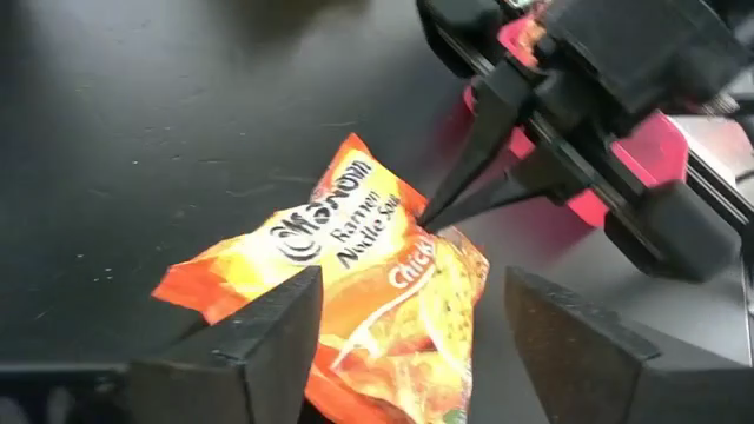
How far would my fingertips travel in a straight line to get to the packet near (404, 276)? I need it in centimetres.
6.5

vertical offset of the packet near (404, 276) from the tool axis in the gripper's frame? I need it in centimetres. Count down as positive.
3.0

